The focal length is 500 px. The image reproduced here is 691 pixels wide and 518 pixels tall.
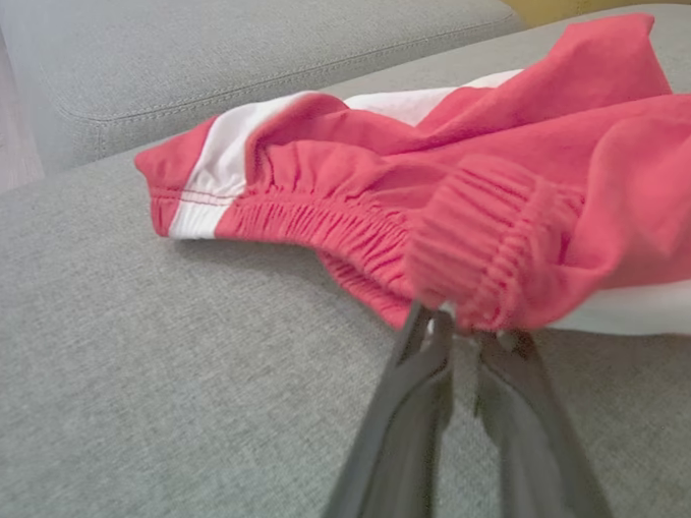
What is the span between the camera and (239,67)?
49.7cm

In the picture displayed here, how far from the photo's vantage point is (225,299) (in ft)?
0.599

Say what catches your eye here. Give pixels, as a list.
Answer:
- waistband [471,257]

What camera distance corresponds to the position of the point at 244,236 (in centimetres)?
18.8

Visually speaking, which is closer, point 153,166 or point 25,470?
point 25,470

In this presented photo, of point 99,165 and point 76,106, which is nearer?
point 99,165

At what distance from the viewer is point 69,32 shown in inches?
24.37

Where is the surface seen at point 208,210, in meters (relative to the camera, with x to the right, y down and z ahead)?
(-0.049, -0.018, 0.199)

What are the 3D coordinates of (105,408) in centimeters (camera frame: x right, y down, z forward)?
(-6.6, 4.2, 15.7)

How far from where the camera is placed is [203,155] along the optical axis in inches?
8.20

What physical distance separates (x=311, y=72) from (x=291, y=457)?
1.446ft

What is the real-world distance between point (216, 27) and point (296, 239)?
0.454 m

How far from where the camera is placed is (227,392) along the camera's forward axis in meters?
0.153

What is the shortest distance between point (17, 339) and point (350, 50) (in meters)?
0.429

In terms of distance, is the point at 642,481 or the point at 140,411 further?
the point at 140,411

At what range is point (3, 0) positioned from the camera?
38.22 inches

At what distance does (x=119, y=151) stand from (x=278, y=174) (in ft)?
1.092

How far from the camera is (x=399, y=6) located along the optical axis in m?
0.576
